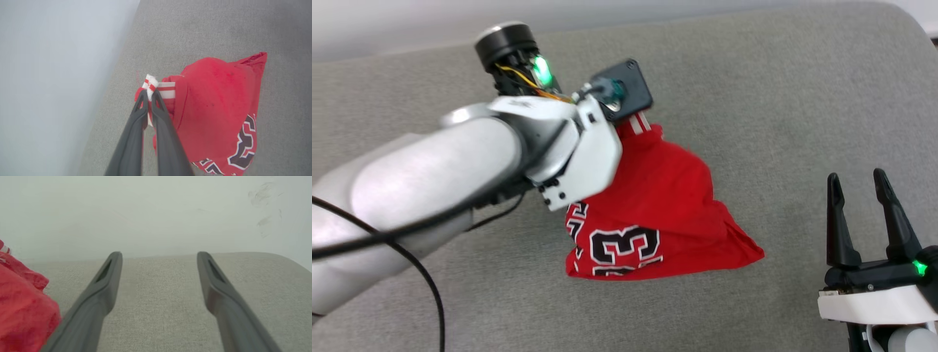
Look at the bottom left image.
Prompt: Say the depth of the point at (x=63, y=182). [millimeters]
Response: 546 mm

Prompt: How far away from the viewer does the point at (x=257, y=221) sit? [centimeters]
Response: 61.2 cm

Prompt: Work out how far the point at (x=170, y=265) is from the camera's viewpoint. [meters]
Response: 0.429 m

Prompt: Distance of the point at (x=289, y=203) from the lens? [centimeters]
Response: 58.6 cm

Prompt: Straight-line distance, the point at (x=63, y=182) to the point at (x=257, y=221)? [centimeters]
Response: 63.3 cm

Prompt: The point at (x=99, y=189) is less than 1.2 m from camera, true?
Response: Yes

